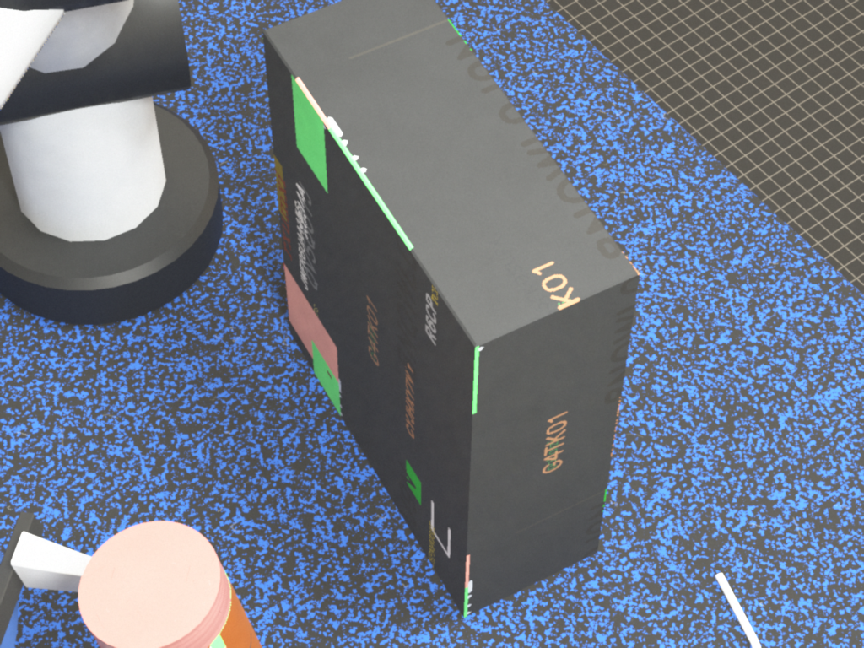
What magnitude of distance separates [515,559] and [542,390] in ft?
0.407

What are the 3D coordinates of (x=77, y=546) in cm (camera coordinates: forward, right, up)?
(86.0, -15.4, -9.6)

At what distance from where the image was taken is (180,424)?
896 millimetres

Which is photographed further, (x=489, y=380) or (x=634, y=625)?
(x=634, y=625)

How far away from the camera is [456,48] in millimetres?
755

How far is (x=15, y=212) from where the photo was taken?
92.2 centimetres

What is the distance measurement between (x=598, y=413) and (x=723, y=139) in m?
1.502

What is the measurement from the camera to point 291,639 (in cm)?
83.5

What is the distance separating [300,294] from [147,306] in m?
0.089

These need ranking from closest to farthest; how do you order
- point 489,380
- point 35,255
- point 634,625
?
point 489,380, point 634,625, point 35,255

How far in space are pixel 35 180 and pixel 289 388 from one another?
0.148 meters

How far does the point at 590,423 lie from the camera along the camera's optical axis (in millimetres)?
762

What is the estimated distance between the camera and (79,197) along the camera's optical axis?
0.887m

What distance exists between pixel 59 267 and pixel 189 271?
61mm

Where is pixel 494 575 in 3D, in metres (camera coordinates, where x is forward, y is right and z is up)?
(0.823, 0.026, -0.104)

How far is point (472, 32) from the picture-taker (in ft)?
3.403

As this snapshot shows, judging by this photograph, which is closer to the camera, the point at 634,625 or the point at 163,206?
the point at 634,625

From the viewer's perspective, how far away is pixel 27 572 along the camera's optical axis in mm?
725

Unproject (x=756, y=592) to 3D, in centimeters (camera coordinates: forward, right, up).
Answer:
(84.9, 13.9, -11.5)

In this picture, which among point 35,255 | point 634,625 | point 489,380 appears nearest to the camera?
point 489,380

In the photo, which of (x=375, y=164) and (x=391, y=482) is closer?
(x=375, y=164)

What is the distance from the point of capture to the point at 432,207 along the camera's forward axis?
0.710m

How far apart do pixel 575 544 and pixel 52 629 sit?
0.224 meters
